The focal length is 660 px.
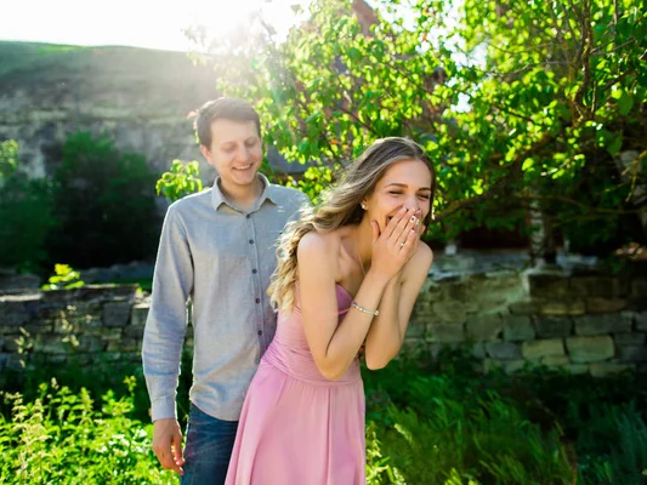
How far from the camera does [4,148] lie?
1428 centimetres

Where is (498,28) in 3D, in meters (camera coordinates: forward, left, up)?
(4.30, -1.14, 1.40)

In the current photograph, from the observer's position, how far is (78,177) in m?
17.8

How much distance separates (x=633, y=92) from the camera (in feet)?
9.83

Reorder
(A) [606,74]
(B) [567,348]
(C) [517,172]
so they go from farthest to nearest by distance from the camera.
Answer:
1. (B) [567,348]
2. (C) [517,172]
3. (A) [606,74]

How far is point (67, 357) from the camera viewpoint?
713cm

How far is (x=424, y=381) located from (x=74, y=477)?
3.11 meters

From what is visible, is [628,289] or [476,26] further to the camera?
[628,289]

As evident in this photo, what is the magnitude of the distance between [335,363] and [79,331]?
20.0 ft

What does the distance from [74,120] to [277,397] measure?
65.2 feet

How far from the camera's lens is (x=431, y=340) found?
6856 millimetres

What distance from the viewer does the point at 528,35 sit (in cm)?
428

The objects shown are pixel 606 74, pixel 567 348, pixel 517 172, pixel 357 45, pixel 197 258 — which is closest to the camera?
pixel 197 258

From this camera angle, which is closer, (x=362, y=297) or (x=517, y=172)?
(x=362, y=297)

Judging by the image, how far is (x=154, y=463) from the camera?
12.7ft

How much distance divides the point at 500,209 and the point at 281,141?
112 inches

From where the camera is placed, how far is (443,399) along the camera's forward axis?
16.2ft

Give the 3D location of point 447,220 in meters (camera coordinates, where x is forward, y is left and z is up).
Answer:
(5.08, -0.96, 0.17)

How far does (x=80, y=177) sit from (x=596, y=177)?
593 inches

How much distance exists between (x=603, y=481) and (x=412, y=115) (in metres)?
2.39

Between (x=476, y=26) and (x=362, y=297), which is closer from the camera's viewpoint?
(x=362, y=297)

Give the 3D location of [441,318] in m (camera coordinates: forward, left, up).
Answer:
(6.93, -1.24, -0.80)

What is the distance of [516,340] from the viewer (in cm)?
675
